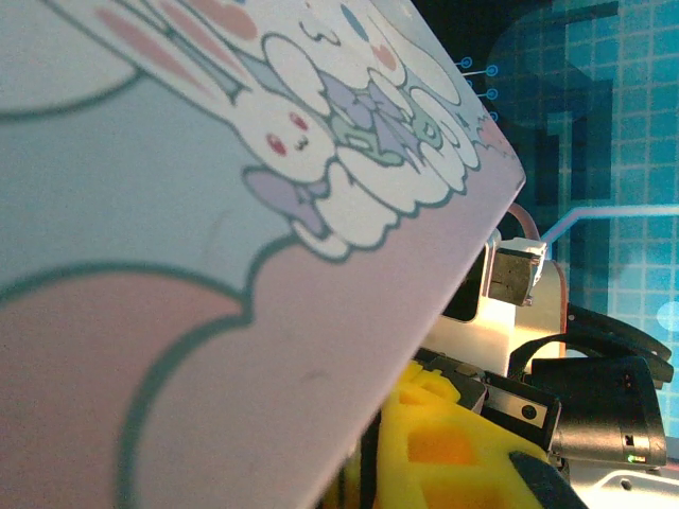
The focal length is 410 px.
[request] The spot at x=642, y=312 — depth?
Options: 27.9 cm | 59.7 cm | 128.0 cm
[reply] 59.7 cm
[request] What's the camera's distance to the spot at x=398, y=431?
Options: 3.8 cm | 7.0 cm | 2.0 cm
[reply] 7.0 cm
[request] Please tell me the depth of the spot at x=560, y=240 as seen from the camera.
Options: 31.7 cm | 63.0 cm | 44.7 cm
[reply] 63.0 cm
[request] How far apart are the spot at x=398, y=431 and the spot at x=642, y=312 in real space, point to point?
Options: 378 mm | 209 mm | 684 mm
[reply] 684 mm
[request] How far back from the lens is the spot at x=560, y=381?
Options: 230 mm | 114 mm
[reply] 230 mm
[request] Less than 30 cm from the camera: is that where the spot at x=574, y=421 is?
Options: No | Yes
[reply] Yes
